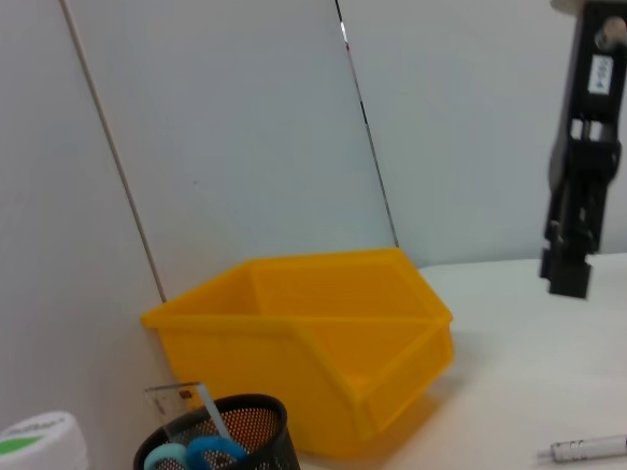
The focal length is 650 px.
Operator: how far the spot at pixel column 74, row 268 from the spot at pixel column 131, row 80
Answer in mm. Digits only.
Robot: 177
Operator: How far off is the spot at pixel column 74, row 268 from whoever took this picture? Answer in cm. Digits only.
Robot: 52.2
